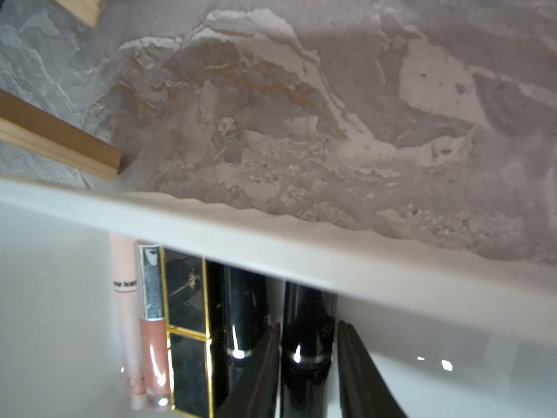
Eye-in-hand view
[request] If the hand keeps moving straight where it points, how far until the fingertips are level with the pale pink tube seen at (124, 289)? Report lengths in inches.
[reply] 0.9 inches ahead.
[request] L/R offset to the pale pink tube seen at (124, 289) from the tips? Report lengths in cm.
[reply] Just about 9.6 centimeters to the left.
